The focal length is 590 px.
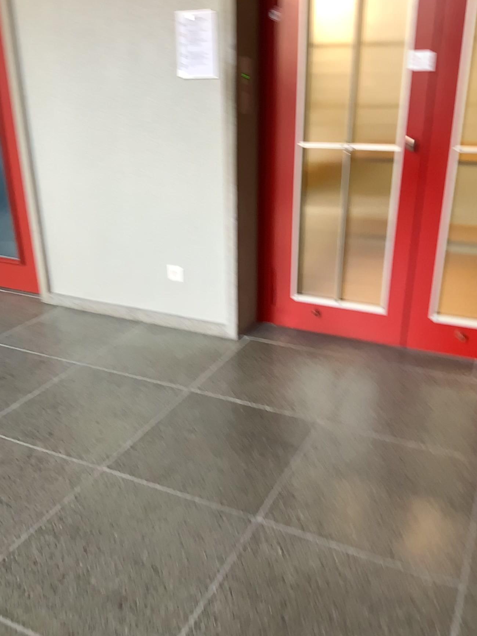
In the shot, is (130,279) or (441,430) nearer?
(441,430)

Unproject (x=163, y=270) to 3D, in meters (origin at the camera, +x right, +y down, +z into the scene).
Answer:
(-0.46, -0.28, 3.56)

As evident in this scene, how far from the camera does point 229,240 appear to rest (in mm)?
3275

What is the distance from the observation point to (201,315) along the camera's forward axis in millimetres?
3539

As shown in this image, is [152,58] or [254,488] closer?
[254,488]

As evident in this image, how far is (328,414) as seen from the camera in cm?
270

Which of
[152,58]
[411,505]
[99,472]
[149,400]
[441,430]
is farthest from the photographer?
[152,58]

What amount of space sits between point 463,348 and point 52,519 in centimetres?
221

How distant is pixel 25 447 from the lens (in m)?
2.46

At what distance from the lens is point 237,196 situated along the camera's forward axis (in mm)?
3195

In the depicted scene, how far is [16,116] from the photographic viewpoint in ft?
11.9

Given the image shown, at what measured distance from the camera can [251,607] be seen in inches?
67.2

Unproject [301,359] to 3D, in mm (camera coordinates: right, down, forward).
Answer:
(342, 226, 3226)

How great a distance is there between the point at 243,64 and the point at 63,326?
1.85 metres

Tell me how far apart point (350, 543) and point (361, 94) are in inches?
84.6

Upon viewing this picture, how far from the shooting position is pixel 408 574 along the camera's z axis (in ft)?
5.99

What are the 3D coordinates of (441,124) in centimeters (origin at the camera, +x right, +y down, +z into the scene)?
(97, -92, 282)

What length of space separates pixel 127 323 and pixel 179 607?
218 centimetres

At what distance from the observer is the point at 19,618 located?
1675 mm

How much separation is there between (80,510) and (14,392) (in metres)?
1.02

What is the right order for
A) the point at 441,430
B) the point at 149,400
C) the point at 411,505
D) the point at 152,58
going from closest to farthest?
the point at 411,505 → the point at 441,430 → the point at 149,400 → the point at 152,58

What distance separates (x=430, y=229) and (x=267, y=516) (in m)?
1.72

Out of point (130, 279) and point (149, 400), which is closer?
point (149, 400)
